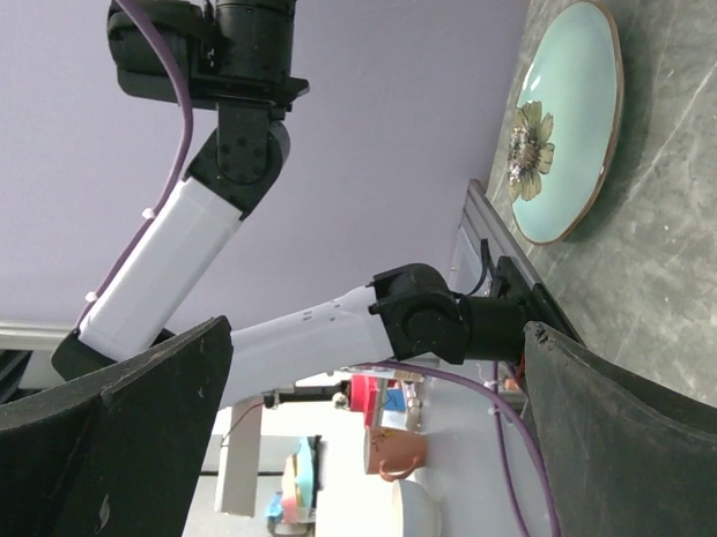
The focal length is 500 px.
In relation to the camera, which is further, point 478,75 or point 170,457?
point 478,75

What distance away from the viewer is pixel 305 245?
77.2 centimetres

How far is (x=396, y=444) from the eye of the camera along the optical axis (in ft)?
2.840

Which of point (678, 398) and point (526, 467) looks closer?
point (678, 398)

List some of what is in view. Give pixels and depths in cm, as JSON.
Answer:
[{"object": "pale green round plate", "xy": [566, 119], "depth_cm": 42.8}]

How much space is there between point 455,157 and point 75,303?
615mm

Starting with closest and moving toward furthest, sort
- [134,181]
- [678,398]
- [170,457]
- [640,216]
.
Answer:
[678,398]
[170,457]
[640,216]
[134,181]

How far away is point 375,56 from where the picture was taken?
638 mm

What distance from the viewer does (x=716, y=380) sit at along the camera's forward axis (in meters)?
0.250

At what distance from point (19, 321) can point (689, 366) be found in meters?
0.892

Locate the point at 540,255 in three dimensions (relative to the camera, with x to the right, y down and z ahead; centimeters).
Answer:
(17.8, -1.2, 47.7)

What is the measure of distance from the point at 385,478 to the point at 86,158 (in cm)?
66.8

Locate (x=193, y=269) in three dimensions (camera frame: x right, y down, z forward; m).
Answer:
(-0.134, 0.001, 0.420)

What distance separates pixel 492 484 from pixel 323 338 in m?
0.275

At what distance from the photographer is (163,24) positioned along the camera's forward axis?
0.344 metres

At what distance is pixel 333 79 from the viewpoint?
65.2 centimetres

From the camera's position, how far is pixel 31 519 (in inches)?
2.80

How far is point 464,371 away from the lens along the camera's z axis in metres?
0.652
